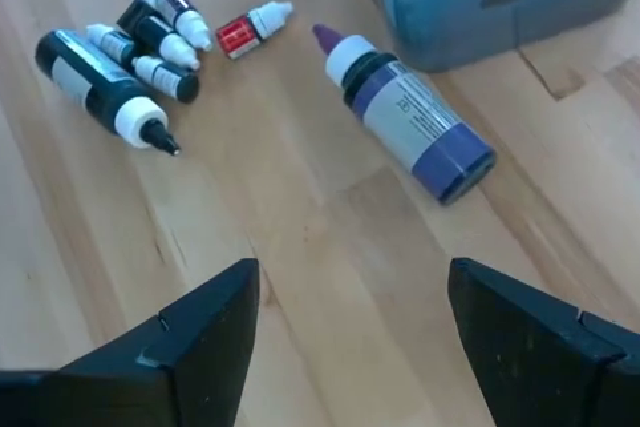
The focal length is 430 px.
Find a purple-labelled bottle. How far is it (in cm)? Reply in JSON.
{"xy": [412, 121], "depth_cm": 20.0}
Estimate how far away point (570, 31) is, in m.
0.222
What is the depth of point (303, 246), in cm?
23.7
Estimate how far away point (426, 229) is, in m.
0.222
